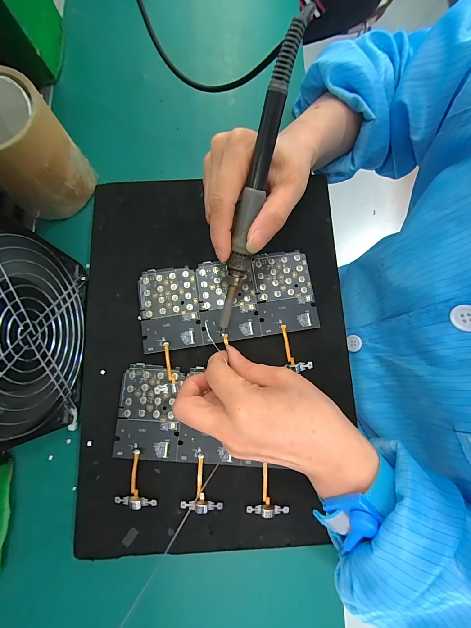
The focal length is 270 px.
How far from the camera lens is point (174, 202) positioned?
0.918 ft

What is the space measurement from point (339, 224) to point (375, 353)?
95.9 centimetres

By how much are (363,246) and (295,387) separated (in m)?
1.091

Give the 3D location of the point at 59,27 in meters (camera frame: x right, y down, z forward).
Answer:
(-0.213, -0.346, 0.323)

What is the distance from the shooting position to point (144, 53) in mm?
318

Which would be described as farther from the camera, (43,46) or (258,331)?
(43,46)

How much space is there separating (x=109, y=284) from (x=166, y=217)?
90 millimetres

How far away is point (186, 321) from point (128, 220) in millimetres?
123

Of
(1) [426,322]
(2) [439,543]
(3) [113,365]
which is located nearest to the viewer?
(2) [439,543]

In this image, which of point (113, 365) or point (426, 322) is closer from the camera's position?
point (426, 322)

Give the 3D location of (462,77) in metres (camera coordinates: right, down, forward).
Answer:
(0.180, -0.187, 0.211)

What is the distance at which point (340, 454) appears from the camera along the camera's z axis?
179 millimetres

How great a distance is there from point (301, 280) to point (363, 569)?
21.3 centimetres

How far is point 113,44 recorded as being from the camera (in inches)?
13.34

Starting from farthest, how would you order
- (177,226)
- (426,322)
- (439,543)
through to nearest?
(177,226), (426,322), (439,543)

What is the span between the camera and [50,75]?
31.2 cm

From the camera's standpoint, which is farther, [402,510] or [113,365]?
[113,365]

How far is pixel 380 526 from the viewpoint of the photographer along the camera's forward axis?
16.2 cm

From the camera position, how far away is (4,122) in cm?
24.7

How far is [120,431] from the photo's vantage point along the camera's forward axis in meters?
0.235

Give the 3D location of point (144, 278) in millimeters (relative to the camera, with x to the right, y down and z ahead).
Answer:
(-89, -35, 261)

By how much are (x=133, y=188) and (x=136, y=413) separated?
226 mm

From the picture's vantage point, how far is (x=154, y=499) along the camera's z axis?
22.8cm
